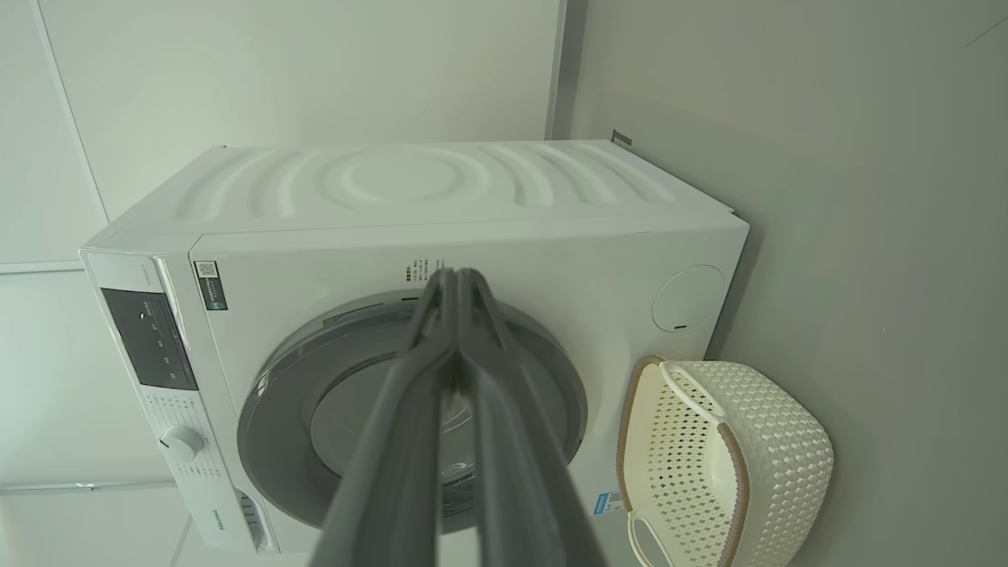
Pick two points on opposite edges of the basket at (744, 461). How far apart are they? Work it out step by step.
True size ≈ 29.1 cm
Endpoints: (617, 461), (832, 461)
Apparent size = 832 − 617 = 215 px
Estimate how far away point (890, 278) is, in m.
0.408
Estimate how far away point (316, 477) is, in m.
0.640
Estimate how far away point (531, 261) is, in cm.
54.2
